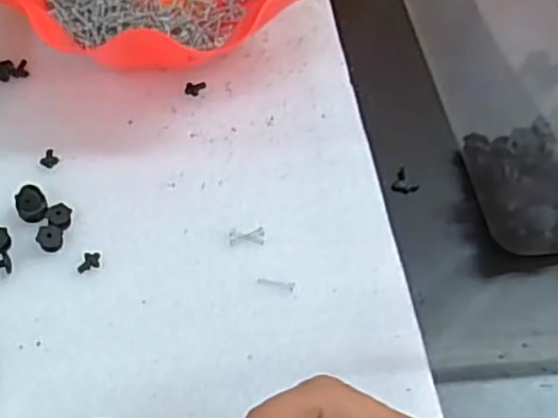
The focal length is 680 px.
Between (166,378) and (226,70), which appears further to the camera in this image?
(226,70)

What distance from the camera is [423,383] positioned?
33.8cm

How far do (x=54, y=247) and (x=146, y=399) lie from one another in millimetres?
99

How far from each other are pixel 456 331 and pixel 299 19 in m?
0.231

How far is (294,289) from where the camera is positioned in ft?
1.176

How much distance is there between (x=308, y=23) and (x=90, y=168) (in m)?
0.183

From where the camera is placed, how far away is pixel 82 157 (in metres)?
0.395

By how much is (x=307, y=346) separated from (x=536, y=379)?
4.49 inches

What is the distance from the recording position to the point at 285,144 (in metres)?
0.414

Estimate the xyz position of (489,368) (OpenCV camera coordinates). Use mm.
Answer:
(103, 81, 361)

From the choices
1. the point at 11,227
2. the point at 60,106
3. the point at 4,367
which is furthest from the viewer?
the point at 60,106

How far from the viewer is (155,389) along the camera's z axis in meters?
0.322

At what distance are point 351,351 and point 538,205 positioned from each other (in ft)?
0.399

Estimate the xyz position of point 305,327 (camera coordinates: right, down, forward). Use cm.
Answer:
(1.2, 6.0, 34.8)

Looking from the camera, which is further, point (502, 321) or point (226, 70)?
point (226, 70)

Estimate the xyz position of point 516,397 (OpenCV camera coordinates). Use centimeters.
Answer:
(11.3, 9.3, 35.3)

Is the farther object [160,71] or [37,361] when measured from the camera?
[160,71]

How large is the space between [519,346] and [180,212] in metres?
0.188

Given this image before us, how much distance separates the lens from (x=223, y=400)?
1.060 ft

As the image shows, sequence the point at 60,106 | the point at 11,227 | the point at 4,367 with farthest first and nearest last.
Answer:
the point at 60,106, the point at 11,227, the point at 4,367

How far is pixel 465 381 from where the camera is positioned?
0.357m

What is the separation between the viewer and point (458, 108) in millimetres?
446

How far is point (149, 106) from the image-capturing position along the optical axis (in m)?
0.421
